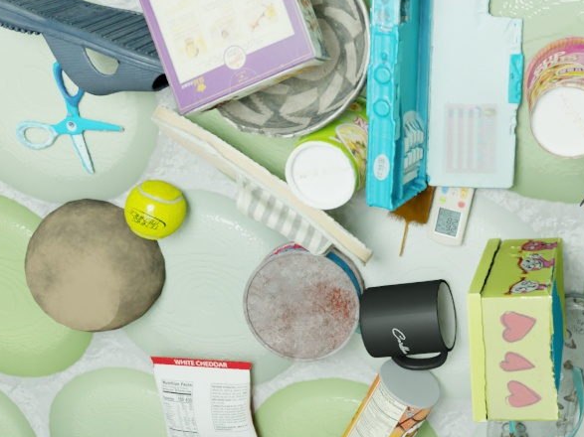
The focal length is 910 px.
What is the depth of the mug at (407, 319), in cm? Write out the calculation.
Edge pixels: (359, 325), (456, 325)
Actual size parallel to the image plane ≈ 10.7 cm
Size in the image = 456 - 359 = 97 px
Depth = focal length · actual size / size in the image = 910 · 10.7 / 97 = 100.4 cm
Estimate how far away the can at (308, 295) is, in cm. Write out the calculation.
Edge pixels: (243, 302), (359, 302)
Actual size parallel to the image plane ≈ 12.9 cm
Size in the image = 359 - 243 = 116 px
Depth = focal length · actual size / size in the image = 910 · 12.9 / 116 = 101.2 cm
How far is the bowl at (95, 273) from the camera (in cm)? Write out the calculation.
Edge pixels: (24, 265), (164, 265)
Actual size parallel to the image plane ≈ 16.3 cm
Size in the image = 164 - 24 = 140 px
Depth = focal length · actual size / size in the image = 910 · 16.3 / 140 = 106.0 cm
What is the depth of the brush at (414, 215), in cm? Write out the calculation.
Edge pixels: (432, 187), (400, 256)
Actual size parallel to the image plane ≈ 8.0 cm
Size in the image = √((432 - 400)² + (256 - 187)²) = 76 px
Depth = focal length · actual size / size in the image = 910 · 8.0 / 76 = 95.8 cm
